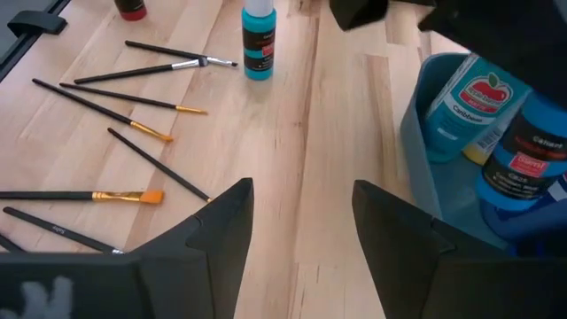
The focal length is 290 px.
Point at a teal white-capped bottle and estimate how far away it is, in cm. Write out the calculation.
Location: (264, 38)
Edges: (243, 40), (274, 40)
Apparent size = 274 - 243 = 31 px
Physical size ~ 3.2 cm
Distance = focal length * physical size / apparent size = 290 * 3.2 / 31 = 29.9 cm
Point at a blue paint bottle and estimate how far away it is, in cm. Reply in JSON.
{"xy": [524, 167], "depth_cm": 15.2}
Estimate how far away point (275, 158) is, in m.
0.28
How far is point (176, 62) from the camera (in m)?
0.34
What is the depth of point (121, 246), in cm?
23.2
